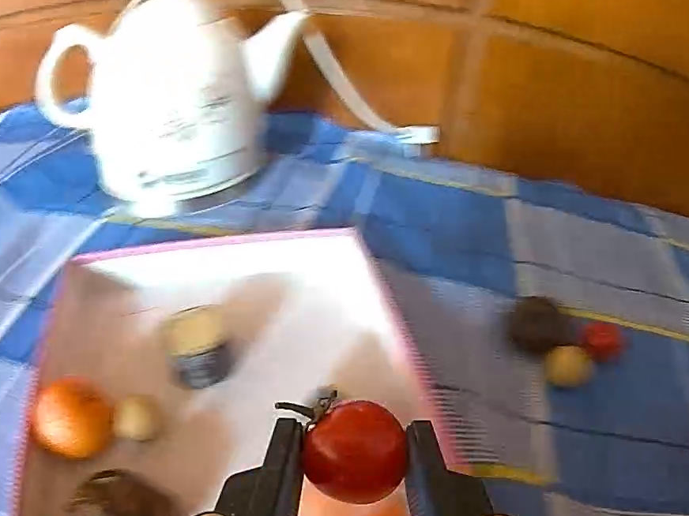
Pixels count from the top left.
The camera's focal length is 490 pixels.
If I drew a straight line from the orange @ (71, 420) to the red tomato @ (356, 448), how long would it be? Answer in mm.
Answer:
Roughly 150 mm.
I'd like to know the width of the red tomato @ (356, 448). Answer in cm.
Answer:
Best guess: 2.4 cm.
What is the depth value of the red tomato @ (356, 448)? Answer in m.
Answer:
Roughly 0.105 m.
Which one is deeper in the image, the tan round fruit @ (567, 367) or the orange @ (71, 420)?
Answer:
That would be the tan round fruit.
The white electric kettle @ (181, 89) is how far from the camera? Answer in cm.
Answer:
The white electric kettle @ (181, 89) sits about 31.7 cm away.
